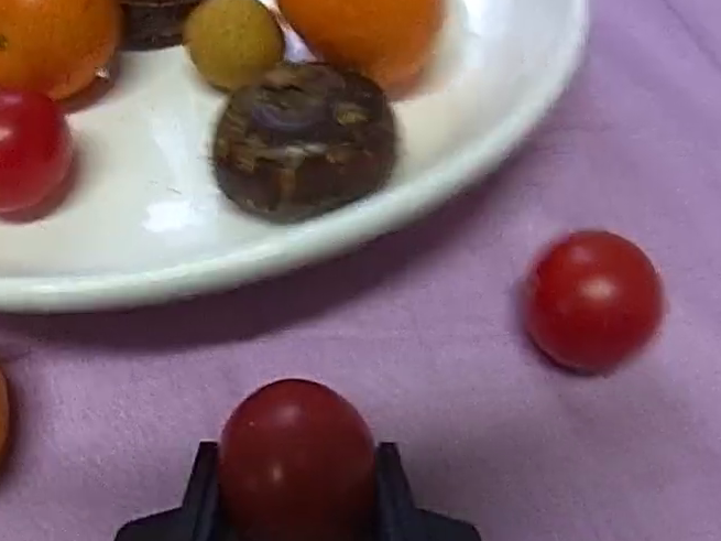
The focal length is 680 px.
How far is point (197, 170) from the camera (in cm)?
16.5
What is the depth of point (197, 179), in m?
0.162
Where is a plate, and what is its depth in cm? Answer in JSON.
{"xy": [127, 192], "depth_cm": 16.1}
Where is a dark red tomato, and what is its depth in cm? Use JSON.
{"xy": [295, 462], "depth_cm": 10.4}
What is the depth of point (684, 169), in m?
0.168
